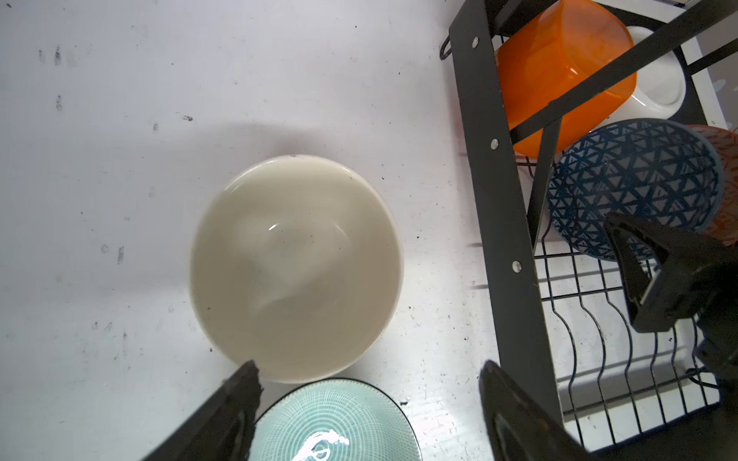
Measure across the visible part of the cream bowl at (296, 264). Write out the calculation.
Physical size ≈ 11.2 cm
Edges: (204, 215), (389, 320)
Size in the image = √((389 − 204)² + (320 − 215)²) = 213 px
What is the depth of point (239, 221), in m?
0.153
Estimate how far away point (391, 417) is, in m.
0.163
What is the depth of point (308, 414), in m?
0.191
